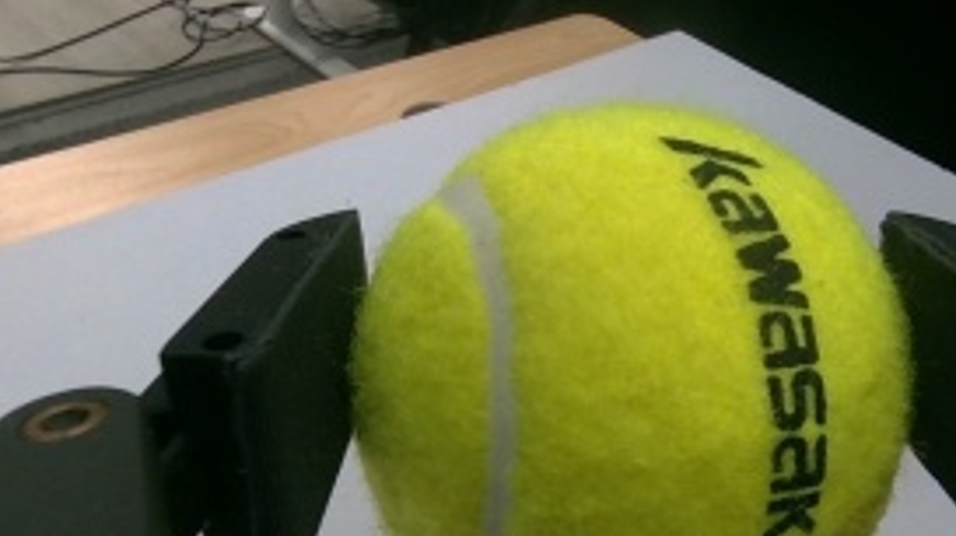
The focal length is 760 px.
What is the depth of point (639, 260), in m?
0.077
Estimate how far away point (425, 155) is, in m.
0.461
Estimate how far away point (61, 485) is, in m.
0.064
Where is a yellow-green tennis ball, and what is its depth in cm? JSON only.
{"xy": [635, 373], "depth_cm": 7.6}
